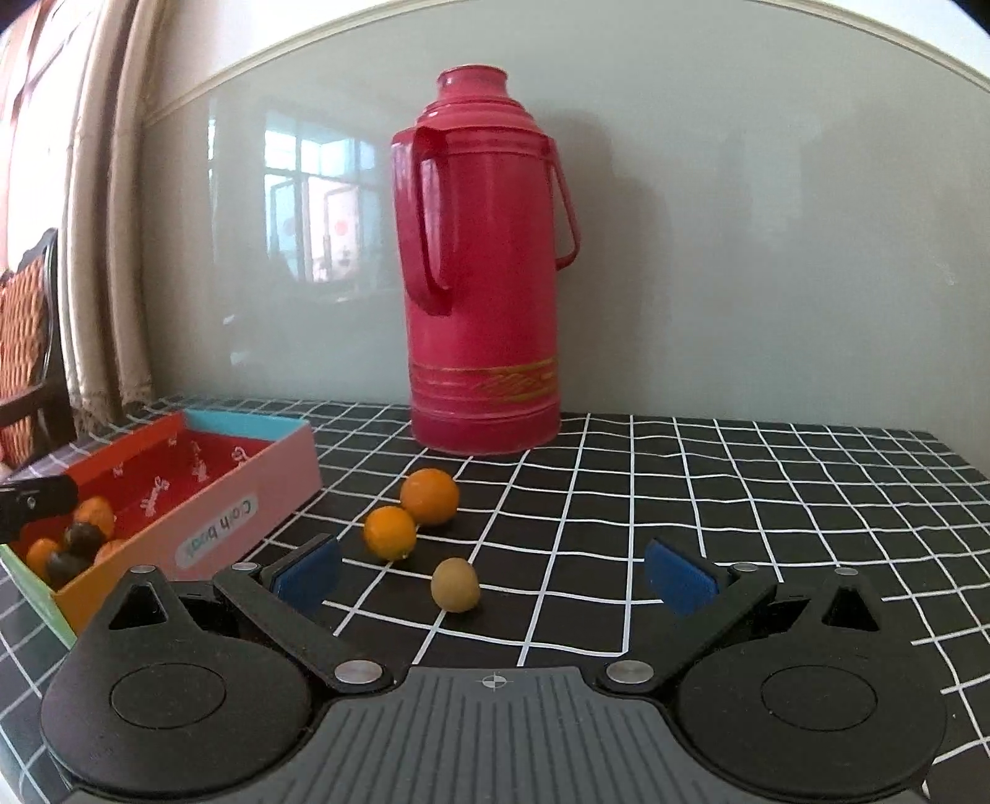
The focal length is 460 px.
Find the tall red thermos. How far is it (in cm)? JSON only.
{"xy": [482, 279], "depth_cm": 36.2}
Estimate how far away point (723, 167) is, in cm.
39.6
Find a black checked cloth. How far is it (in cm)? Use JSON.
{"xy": [742, 495], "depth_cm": 31.5}
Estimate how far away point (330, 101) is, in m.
0.477
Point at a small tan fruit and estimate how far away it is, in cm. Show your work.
Location: (455, 585)
Edge pixels: (430, 591), (478, 581)
Span in the image = √((478 - 430)² + (591 - 581)²) = 49 px
True span ≈ 2.4 cm
Depth = focal length × true span / span in the image = 460 × 2.4 / 49 = 22.5 cm
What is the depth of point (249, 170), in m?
0.535
